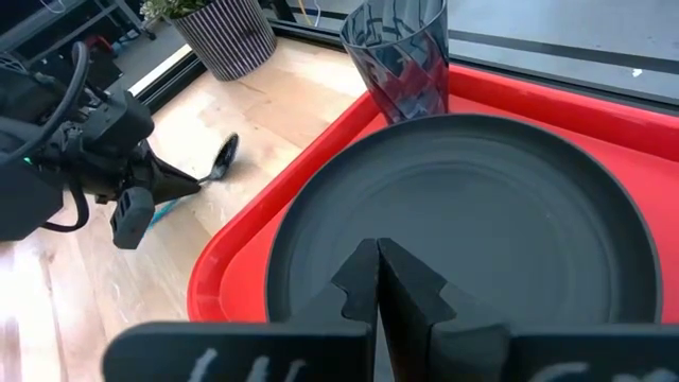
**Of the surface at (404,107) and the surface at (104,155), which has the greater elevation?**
the surface at (104,155)

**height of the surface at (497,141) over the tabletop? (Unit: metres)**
around 0.030 metres

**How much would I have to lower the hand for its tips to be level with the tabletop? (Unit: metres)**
around 0.160 metres

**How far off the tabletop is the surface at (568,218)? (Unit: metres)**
around 0.024 metres

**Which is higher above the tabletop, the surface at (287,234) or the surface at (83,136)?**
the surface at (83,136)

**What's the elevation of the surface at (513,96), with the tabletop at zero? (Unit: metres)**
around 0.018 metres

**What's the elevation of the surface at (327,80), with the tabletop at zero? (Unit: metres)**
around 0.000 metres

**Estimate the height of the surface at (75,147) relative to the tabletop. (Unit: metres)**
around 0.133 metres

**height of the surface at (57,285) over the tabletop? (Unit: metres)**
around 0.000 metres

